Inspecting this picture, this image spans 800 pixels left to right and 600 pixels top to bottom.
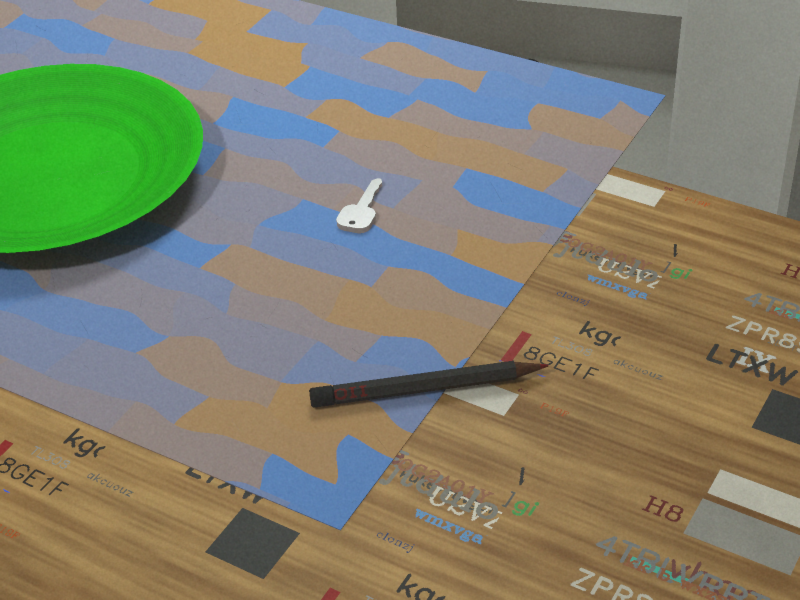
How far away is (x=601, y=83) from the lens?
94.3 centimetres

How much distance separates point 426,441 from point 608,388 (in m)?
0.097

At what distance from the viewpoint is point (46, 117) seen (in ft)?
3.040

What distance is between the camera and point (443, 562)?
2.158 ft

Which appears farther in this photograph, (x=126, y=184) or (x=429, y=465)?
(x=126, y=184)

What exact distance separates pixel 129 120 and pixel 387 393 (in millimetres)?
293

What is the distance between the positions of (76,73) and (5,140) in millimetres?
66

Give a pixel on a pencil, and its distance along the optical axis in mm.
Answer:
[420, 382], 732 mm

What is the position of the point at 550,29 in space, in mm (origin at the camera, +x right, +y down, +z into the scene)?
(229, -412, 2240)

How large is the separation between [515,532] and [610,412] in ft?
0.296

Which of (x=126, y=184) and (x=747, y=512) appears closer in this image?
(x=747, y=512)

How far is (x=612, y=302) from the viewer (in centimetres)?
78.5

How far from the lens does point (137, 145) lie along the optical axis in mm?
901

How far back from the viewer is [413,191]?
86.4cm

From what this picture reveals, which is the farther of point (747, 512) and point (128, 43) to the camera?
point (128, 43)

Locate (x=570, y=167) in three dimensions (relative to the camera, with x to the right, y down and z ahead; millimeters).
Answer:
(102, -79, 876)

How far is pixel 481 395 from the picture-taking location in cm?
73.6

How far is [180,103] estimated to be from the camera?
907 mm
